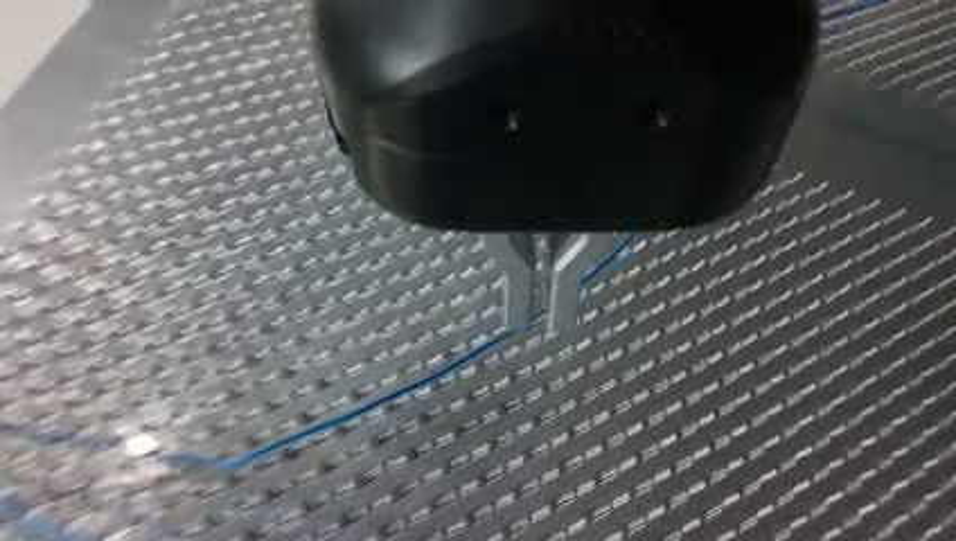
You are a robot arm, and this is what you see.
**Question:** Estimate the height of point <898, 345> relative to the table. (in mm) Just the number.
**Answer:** 0

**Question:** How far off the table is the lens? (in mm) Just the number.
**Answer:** 358

